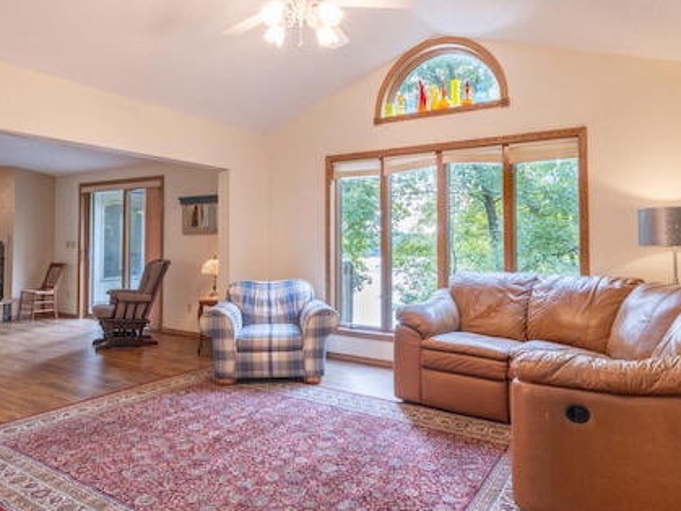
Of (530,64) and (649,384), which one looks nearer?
(649,384)

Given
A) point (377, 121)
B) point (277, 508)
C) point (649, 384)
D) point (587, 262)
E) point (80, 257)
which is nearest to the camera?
point (649, 384)

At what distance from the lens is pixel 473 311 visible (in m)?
3.92

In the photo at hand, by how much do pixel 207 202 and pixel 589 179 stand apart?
4447 millimetres

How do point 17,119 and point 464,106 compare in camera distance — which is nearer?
point 17,119

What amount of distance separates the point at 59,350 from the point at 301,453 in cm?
388

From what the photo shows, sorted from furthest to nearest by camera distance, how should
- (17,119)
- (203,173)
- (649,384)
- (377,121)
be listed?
(203,173), (377,121), (17,119), (649,384)

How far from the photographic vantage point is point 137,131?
4132 millimetres

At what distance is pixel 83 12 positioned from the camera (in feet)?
9.85

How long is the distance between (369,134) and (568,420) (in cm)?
355

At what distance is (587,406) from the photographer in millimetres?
1953

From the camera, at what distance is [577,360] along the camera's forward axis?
202cm

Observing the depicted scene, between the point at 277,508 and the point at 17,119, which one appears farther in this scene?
the point at 17,119

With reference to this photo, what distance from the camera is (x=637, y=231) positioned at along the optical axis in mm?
3695

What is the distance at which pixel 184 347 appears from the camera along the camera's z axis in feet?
18.5

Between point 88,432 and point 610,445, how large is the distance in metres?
2.86

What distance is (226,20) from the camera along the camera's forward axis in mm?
3455

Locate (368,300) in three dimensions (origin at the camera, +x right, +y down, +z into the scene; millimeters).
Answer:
(285, 457, 5039)

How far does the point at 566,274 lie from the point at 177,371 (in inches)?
141

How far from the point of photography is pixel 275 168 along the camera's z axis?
5544mm

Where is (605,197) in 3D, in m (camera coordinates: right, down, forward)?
(2.13, -0.48, 3.85)

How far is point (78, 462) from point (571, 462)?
243cm

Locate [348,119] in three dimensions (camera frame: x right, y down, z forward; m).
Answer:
(0.08, -1.47, 5.00)
